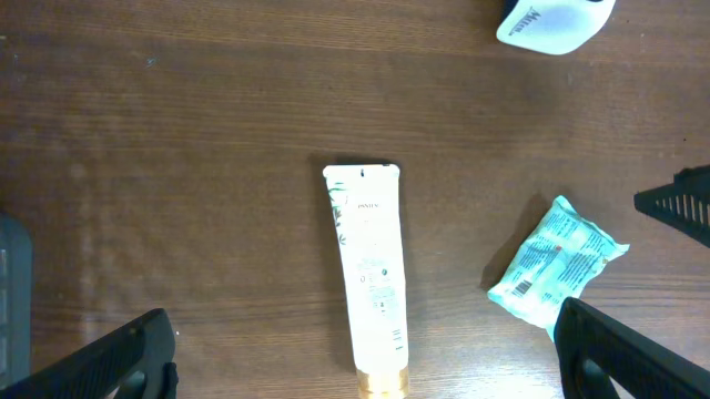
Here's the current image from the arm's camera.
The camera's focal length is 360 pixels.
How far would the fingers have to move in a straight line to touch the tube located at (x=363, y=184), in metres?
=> About 0.250m.
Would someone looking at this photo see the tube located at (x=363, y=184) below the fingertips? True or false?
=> False.
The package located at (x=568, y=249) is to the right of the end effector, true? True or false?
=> true
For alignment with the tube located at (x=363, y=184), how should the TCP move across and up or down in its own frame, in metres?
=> The gripper should go 0.007m right and 0.065m down.
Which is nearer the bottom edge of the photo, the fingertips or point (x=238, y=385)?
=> Point (x=238, y=385) is closer to the bottom edge than the fingertips.
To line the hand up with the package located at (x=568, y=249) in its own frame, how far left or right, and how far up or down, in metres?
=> The gripper should go 0.211m right and 0.129m down.
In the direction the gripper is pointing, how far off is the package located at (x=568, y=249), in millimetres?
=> 227mm more.
